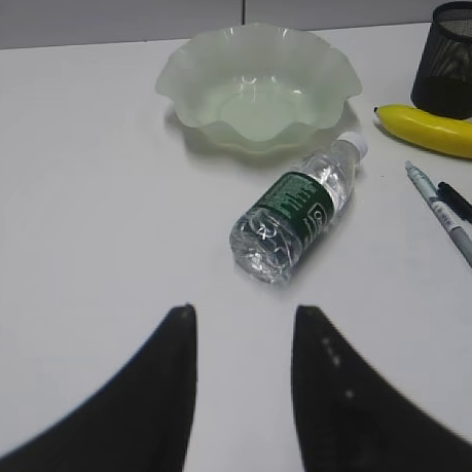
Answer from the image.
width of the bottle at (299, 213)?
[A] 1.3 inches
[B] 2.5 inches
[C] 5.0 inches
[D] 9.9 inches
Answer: B
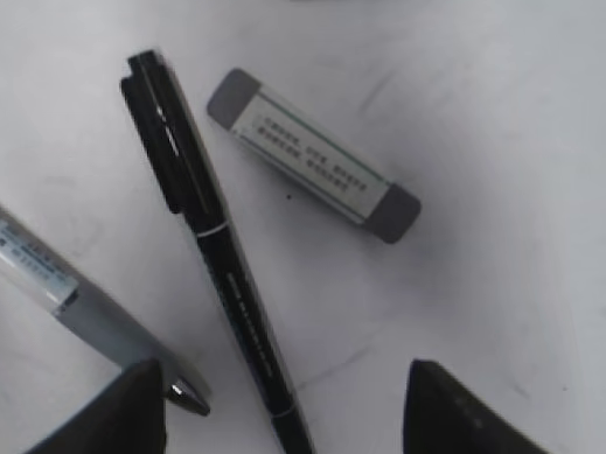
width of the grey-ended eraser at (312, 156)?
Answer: 0.6 inches
